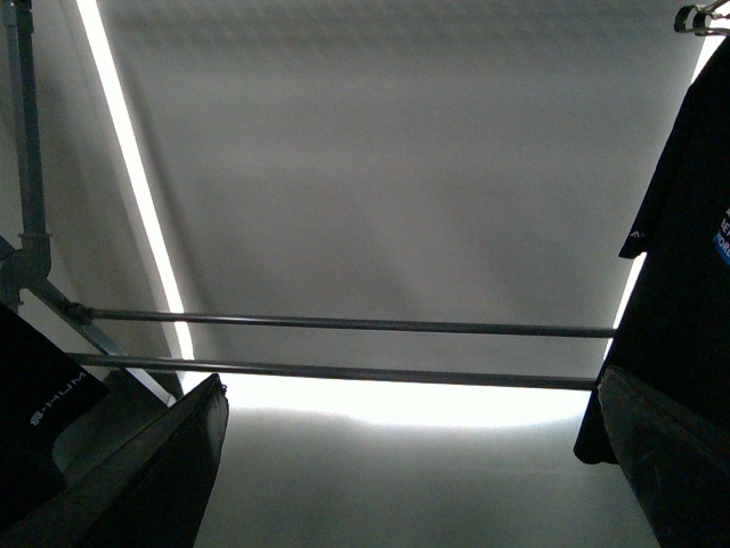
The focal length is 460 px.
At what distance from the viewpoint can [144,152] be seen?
1.288 meters

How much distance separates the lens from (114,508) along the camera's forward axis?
0.203 ft

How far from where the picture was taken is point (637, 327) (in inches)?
29.03

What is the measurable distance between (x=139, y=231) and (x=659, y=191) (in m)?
1.328

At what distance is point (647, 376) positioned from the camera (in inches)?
29.53

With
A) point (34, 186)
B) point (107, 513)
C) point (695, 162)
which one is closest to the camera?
point (107, 513)

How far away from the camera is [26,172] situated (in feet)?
3.005

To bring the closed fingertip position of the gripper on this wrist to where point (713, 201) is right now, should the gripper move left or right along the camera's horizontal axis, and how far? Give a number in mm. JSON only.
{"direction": "right", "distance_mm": 472}

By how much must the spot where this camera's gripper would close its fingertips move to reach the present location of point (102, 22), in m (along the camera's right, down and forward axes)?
(-0.661, -0.661, 1.015)

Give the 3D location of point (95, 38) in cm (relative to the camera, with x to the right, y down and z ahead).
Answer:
(-66.2, -59.2, 110.1)

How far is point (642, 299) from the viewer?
28.25 inches

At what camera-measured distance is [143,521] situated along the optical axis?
67 millimetres

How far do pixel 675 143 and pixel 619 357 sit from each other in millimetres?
355

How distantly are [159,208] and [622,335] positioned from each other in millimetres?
1268

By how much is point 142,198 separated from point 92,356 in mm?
571

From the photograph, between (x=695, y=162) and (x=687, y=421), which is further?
(x=695, y=162)

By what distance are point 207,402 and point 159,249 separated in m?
1.484

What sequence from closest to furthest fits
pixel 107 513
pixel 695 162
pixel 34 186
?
pixel 107 513
pixel 695 162
pixel 34 186

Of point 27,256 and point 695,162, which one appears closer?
point 695,162

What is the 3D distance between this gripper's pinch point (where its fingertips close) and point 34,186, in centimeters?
110.8

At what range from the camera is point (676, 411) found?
77mm

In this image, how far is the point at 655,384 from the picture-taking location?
74.5 centimetres

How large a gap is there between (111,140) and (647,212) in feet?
4.188

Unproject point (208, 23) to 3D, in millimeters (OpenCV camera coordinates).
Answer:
(-387, -630, 1107)

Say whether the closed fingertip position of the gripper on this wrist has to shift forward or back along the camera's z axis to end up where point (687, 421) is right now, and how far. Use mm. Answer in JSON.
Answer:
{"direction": "back", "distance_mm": 24}

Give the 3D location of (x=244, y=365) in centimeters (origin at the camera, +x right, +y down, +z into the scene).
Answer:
(-24.0, 17.1, 90.3)
